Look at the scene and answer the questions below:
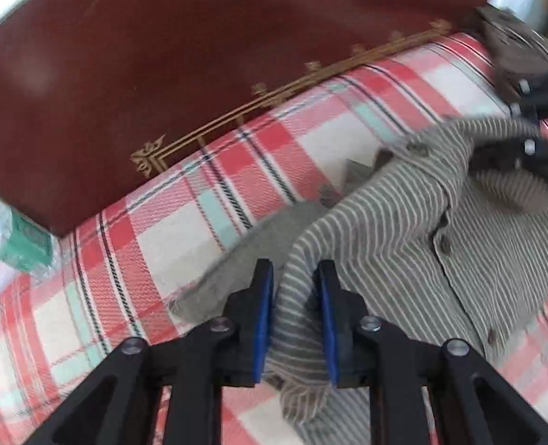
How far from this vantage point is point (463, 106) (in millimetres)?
304

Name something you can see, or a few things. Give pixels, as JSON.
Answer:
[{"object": "grey striped button-up shirt", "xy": [399, 232]}]

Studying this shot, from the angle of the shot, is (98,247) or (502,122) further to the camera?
(98,247)

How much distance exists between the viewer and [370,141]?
0.991 ft

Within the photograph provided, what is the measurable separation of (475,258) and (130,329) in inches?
13.03

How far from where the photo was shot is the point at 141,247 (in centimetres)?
29.7

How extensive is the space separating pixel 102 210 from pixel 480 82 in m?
0.566

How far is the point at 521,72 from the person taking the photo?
27.0cm

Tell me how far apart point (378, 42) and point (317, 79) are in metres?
0.114

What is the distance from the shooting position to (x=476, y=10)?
0.333 meters

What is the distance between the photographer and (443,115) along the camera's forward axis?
301 mm

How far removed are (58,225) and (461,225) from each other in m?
0.455

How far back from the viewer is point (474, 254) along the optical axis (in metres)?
0.194

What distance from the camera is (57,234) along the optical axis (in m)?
0.314

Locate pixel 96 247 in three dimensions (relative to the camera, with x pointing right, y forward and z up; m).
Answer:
(-0.218, 0.308, -0.033)

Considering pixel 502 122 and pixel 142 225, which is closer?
pixel 502 122

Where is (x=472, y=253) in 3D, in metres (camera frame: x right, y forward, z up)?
(0.160, 0.195, -0.028)
